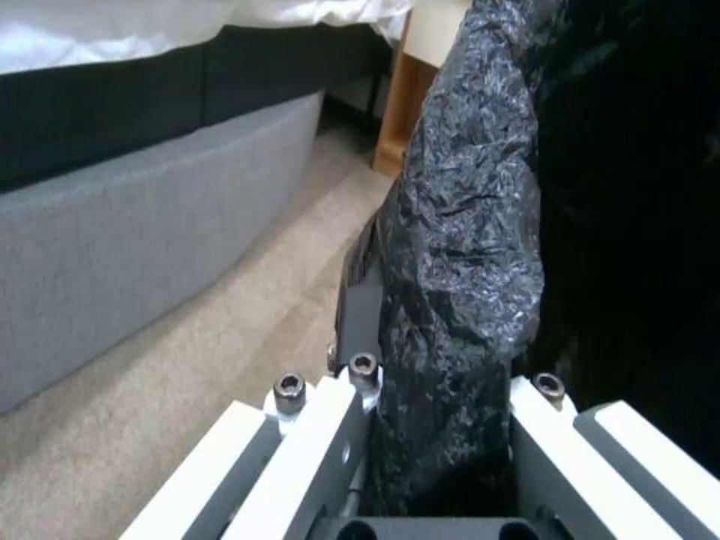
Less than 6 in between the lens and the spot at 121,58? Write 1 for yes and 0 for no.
0

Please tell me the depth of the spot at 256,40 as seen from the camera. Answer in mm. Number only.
541

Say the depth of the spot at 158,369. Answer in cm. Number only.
45.5

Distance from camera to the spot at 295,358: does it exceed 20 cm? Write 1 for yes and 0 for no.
1

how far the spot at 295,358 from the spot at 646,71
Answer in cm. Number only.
46.5

